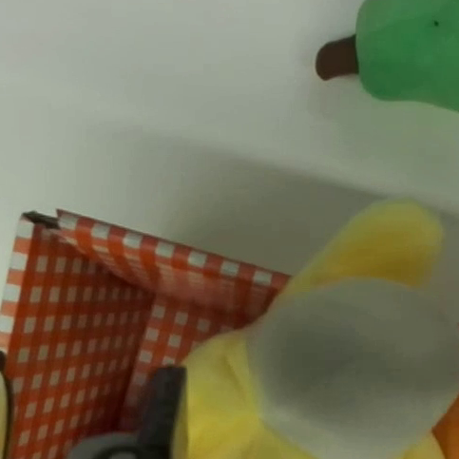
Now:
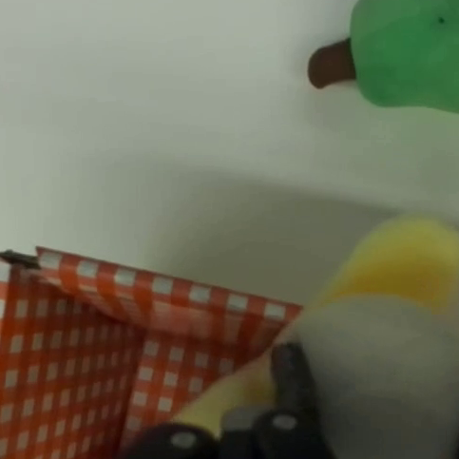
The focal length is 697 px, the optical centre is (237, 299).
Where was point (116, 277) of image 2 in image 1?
[125, 239]
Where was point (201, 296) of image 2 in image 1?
[198, 260]
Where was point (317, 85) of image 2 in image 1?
[323, 77]
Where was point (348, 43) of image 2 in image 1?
[353, 39]
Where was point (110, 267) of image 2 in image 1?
[120, 231]
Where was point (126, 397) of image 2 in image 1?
[133, 354]
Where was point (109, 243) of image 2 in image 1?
[125, 213]
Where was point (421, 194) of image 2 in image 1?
[414, 182]
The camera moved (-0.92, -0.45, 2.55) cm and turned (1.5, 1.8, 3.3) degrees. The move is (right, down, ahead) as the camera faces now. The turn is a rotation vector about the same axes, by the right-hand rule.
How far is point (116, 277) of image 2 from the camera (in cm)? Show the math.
In image 1: (125, 239)
Lens distortion: small
With the camera's turn undone = (125, 239) rotated by (-1.5, -1.8, -3.3) degrees = (100, 264)
Shift in x = 100 − 116 = -16 px
Pixels from centre = 100 − 237 = -137 px
Depth = (focal length × move right − pixels from centre × move ahead) / shift = (697 × (-0.92) − (-137) × 2.55) / (-16) = (-641.24 − (-349.35)) / (-16) = -291.89 / (-16) = 18.2 cm
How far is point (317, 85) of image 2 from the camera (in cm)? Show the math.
In image 1: (323, 77)
Lens distortion: small
With the camera's turn undone = (323, 77) rotated by (-1.5, -1.8, -3.3) degrees = (288, 94)
Shift in x = 288 − 317 = -29 px
Pixels from centre = 288 − 237 = 51 px
Depth = (focal length × move right − pixels from centre × move ahead) / shift = (697 × (-0.92) − 51 × 2.55) / (-29) = (-641.24 − 130.05) / (-29) = -771.29 / (-29) = 26.6 cm
